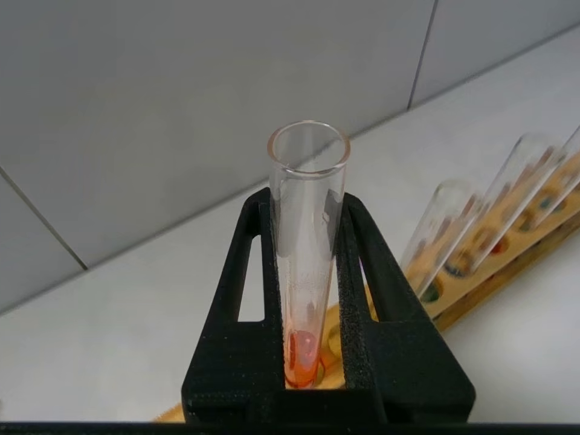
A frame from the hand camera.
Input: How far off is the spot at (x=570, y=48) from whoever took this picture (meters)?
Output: 0.572 meters.
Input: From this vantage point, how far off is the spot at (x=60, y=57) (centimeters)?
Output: 23.1 centimeters.
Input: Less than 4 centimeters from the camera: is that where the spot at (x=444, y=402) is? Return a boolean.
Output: False
